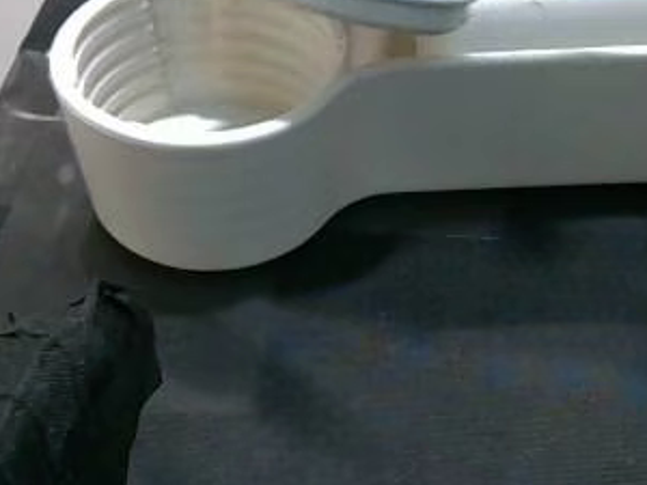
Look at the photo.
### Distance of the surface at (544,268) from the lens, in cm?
The z-distance from the camera to the surface at (544,268) is 18.5 centimetres.

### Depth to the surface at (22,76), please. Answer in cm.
The camera is separated from the surface at (22,76) by 22.7 centimetres.

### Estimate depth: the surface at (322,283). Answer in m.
The camera is separated from the surface at (322,283) by 0.182 metres.

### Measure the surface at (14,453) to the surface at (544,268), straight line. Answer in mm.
The estimated distance from the surface at (544,268) to the surface at (14,453) is 135 millimetres.

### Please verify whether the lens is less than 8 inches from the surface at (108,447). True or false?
True

